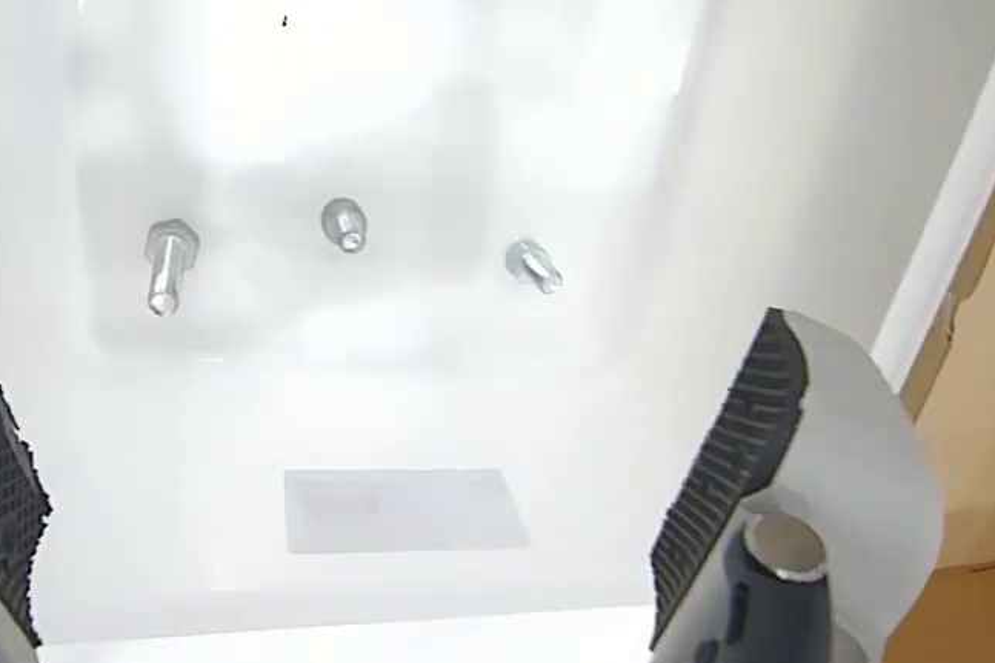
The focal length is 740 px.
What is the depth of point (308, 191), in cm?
21.3
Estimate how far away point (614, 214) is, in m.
0.232
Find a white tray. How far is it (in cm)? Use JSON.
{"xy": [371, 13], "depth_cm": 19.2}
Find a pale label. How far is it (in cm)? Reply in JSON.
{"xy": [396, 508], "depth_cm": 18.8}
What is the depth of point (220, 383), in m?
0.238
